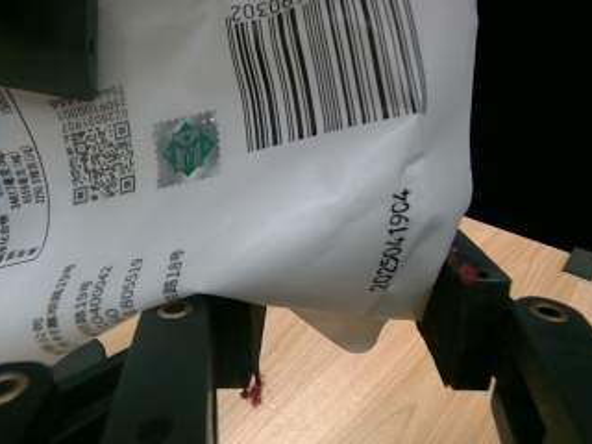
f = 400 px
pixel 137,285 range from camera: 67 millimeters.
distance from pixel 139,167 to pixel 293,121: 28 millimeters.
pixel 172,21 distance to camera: 65 millimeters.
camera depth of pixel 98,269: 70 millimeters.
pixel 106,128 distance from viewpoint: 70 millimeters.
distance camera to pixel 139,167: 70 millimeters.
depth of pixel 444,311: 74 millimeters.
